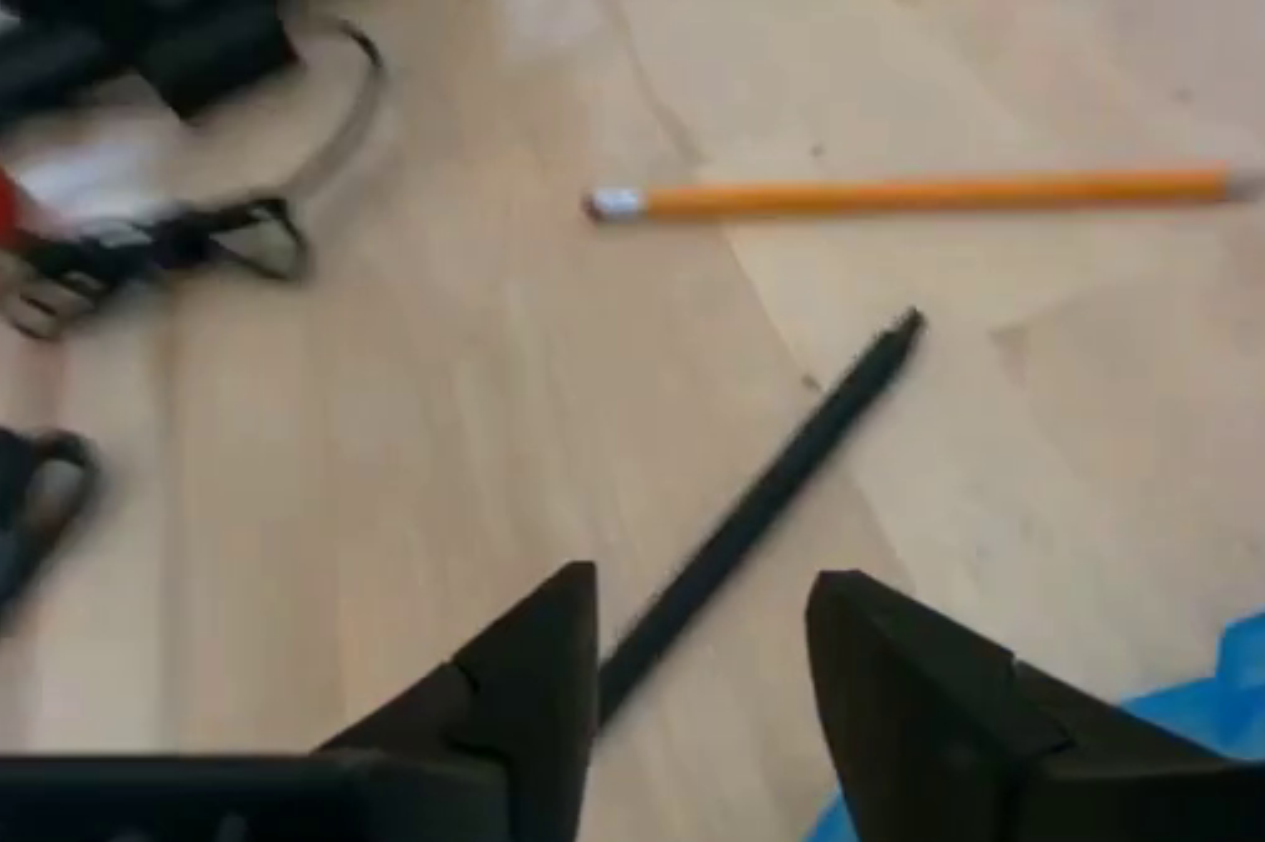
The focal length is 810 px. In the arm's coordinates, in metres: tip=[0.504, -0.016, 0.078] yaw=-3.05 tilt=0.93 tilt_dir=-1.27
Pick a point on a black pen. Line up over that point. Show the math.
Black pen: at (780, 499)
Where the gripper would land: (771, 722)
Offset right in the image: about 0.007 m
Offset up in the image: about 0.052 m
Image right, in the arm's axes = (cos(yaw), sin(yaw)) = (cos(-3.05), sin(-3.05)) = (-0.996, -0.091)
Image up, in the arm's axes = (-sin(yaw), cos(yaw)) = (0.091, -0.996)
Move = offset right * image right + offset up * image up = 0.007 * (-0.996, -0.091) + 0.052 * (0.091, -0.996) = (-0.002, -0.052) m
Goal = tip + move = (0.504, -0.016) + (-0.002, -0.052) = (0.502, -0.068) m
Distance to move = sqrt((-0.002)^2 + (-0.052)^2) = 0.052 m
Lined up to begin with (within 0.02 m)? 0.052 >= 0.02, so no
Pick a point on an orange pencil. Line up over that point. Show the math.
Orange pencil: at (915, 190)
Where the gripper would land: (771, 722)
Offset right in the image: about 0.054 m
Offset up in the image: about 0.143 m
Image right, in the arm's axes = (cos(yaw), sin(yaw)) = (cos(-3.05), sin(-3.05)) = (-0.996, -0.091)
Image up, in the arm's axes = (-sin(yaw), cos(yaw)) = (0.091, -0.996)
Move = offset right * image right + offset up * image up = 0.054 * (-0.996, -0.091) + 0.143 * (0.091, -0.996) = (-0.041, -0.147) m
Goal = tip + move = (0.504, -0.016) + (-0.041, -0.147) = (0.463, -0.163) m
Distance to move = sqrt((-0.041)^2 + (-0.147)^2) = 0.153 m
Lined up to begin with (within 0.02 m)? 0.153 >= 0.02, so no
